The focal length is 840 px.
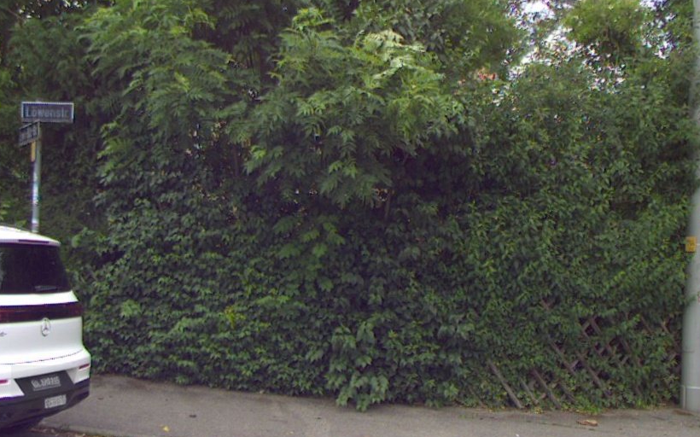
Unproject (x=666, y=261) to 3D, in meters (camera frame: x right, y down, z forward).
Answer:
(3.15, 0.43, 8.98)

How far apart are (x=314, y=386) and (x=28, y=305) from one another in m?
3.50

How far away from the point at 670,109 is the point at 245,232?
4.52 m

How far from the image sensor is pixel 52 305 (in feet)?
19.4

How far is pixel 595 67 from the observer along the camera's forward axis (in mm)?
9329

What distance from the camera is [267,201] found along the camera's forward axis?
28.3ft

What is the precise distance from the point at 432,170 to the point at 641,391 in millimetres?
3093

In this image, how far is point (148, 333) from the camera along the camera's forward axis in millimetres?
8427

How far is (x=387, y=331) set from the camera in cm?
841

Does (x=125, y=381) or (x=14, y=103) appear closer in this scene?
(x=125, y=381)

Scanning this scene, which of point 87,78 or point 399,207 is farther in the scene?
point 87,78

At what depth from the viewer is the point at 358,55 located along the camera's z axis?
776 cm

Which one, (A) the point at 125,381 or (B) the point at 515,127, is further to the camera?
(B) the point at 515,127

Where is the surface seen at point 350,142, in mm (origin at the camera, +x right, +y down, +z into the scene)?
(-16, -675, 7875)

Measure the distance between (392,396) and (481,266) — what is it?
4.96 ft

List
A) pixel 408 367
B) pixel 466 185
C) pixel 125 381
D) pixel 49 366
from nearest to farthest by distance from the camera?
pixel 49 366, pixel 125 381, pixel 408 367, pixel 466 185

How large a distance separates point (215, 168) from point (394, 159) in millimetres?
1837

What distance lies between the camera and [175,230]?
338 inches

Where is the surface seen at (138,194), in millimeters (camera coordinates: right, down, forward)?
(-2293, -259, 8891)

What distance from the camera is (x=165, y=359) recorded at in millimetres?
8651

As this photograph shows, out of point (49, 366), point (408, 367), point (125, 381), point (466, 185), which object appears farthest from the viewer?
point (466, 185)

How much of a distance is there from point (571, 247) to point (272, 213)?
3.01m

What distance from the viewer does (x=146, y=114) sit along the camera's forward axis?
914 centimetres
